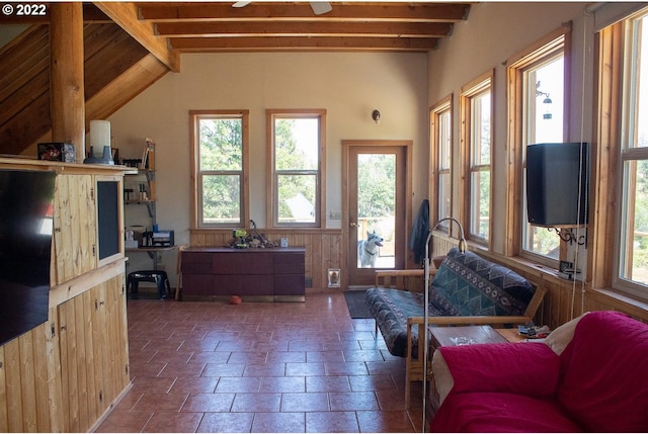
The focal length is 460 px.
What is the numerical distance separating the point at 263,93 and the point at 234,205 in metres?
1.61

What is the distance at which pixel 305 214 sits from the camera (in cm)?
654

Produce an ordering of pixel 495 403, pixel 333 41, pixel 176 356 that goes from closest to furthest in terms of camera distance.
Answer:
pixel 495 403
pixel 176 356
pixel 333 41

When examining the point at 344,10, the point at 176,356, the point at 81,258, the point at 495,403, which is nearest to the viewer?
the point at 495,403

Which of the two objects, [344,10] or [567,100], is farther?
[344,10]

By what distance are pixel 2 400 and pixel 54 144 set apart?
1406mm

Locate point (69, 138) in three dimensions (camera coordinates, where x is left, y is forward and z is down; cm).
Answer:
(176, 319, -55)

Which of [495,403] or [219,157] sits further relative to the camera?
[219,157]

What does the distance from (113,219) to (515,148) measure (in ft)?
10.3

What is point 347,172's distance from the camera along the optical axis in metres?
6.46

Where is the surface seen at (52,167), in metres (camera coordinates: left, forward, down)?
(1.39, 2.36, -0.25)

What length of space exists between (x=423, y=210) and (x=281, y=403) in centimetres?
379

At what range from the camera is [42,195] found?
6.95ft

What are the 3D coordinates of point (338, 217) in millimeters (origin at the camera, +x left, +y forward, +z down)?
(-206, 6496, 0)

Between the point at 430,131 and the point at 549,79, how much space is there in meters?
2.91

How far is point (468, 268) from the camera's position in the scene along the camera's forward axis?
153 inches

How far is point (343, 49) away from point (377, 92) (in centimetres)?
75

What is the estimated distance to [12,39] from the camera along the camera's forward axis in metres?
4.53

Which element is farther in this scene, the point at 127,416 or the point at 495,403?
the point at 127,416

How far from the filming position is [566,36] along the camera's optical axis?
9.77 feet

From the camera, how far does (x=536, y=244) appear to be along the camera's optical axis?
3.66m

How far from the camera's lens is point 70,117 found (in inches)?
126

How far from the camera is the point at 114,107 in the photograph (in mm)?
6219
